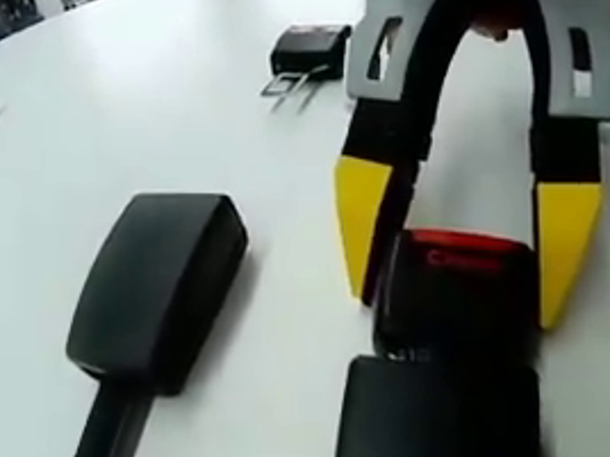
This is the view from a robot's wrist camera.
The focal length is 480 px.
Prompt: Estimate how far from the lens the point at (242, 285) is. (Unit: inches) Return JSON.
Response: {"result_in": 7.3}

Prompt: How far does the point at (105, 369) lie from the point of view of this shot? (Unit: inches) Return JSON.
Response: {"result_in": 5.8}

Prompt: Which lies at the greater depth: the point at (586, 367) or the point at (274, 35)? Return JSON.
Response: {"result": "point at (274, 35)"}

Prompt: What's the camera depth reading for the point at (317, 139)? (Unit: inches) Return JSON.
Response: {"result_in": 9.8}

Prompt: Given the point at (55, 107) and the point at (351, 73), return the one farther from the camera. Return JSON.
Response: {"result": "point at (55, 107)"}

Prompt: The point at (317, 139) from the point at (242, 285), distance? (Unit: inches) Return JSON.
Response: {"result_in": 3.8}

